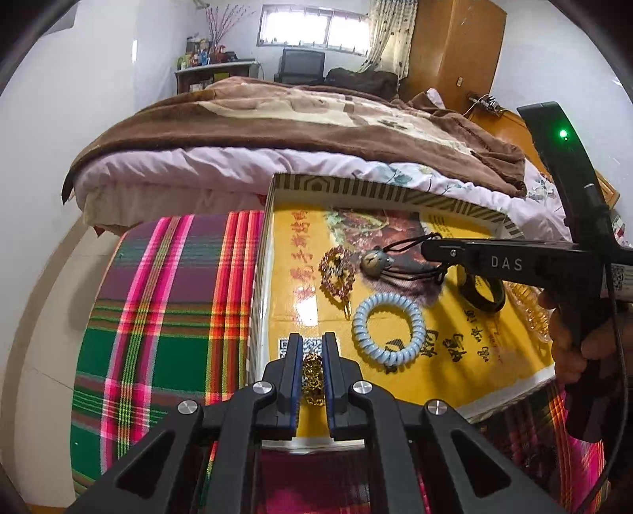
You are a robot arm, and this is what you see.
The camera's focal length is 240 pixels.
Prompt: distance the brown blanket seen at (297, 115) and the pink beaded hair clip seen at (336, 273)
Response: 72.5 centimeters

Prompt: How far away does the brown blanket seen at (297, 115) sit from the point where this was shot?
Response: 67.7 centimeters

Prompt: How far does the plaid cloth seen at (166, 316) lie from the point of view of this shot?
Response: 14.8 centimeters

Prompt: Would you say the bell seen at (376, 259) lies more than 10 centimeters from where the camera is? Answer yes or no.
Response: Yes

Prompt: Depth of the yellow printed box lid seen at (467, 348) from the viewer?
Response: 15.6 centimeters

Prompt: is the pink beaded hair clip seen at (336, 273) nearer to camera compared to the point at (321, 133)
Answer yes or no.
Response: Yes

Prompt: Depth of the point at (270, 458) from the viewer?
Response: 10.3 centimeters

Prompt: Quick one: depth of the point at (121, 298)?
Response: 14.9 centimeters

